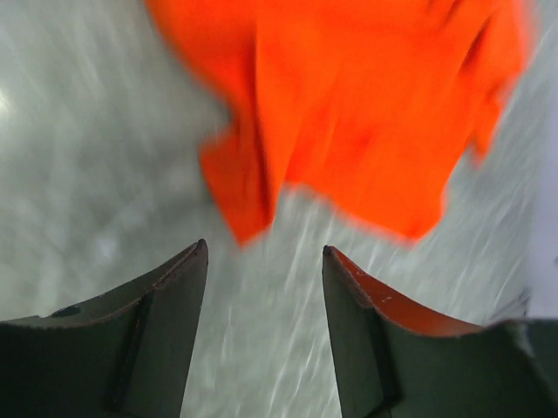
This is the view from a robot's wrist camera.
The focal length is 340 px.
The estimated depth of the fabric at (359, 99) from the camera is thirty centimetres.
